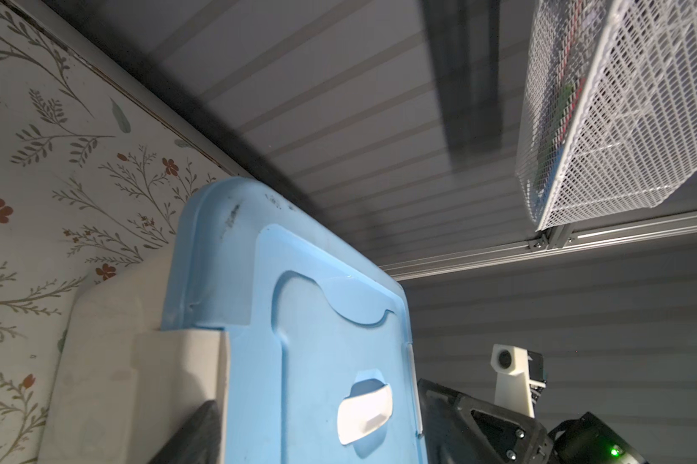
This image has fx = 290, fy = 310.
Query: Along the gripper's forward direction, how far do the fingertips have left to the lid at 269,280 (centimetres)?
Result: 6 cm
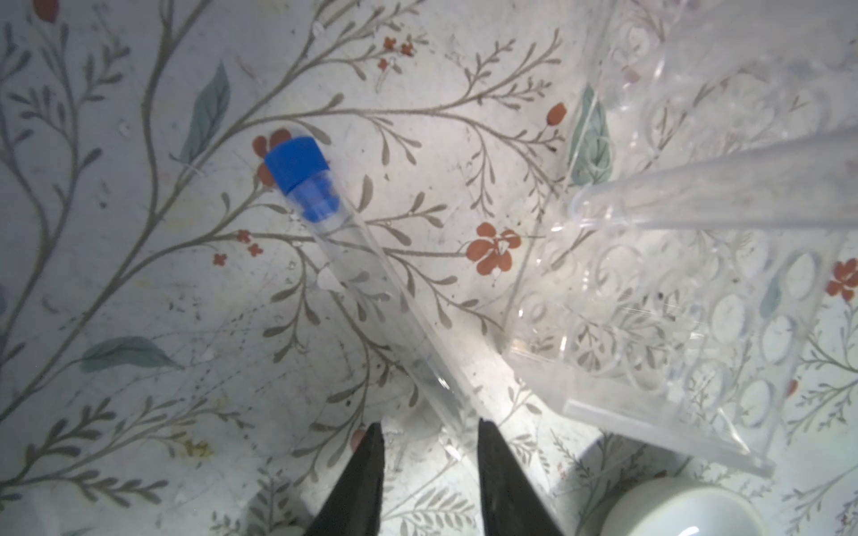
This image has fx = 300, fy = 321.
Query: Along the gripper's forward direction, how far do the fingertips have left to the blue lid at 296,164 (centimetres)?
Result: 3 cm
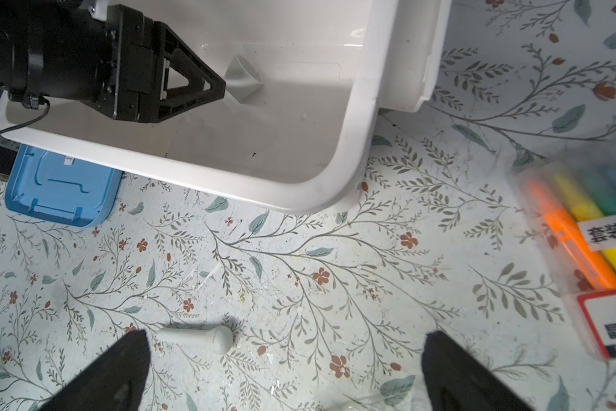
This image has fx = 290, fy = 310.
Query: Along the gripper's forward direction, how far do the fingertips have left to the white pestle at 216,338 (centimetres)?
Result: 13 cm
